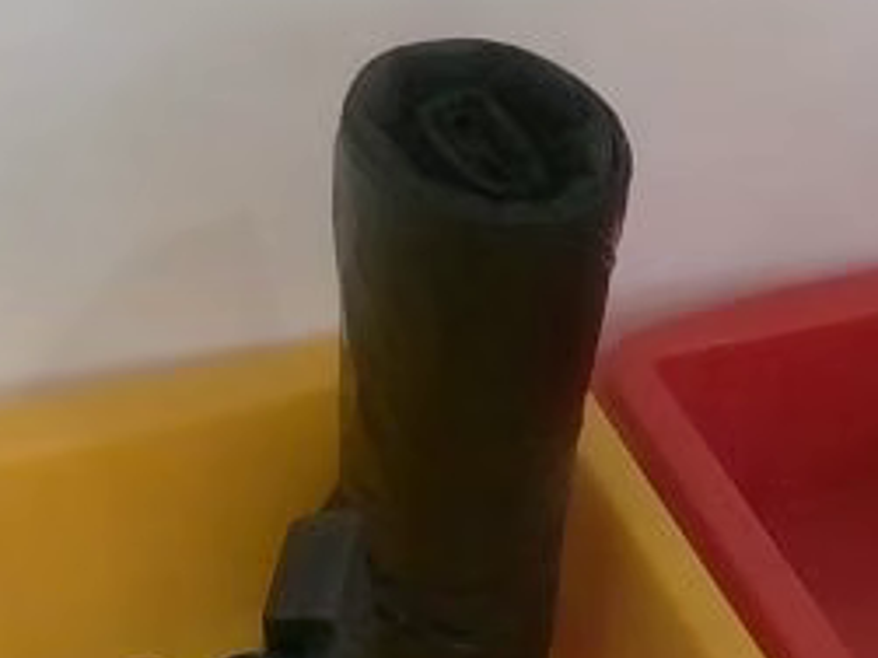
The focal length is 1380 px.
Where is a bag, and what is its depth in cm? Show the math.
Location: (470, 425)
Opposite edges: (339, 411), (575, 445)
Span in the image = √((575 - 339)² + (445 - 411)²) = 238 px
Physical span ≈ 4.1 cm
Depth = focal length × physical span / span in the image = 1380 × 4.1 / 238 = 23.8 cm
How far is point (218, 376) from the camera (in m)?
0.29
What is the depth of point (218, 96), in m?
0.26
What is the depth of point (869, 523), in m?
0.39
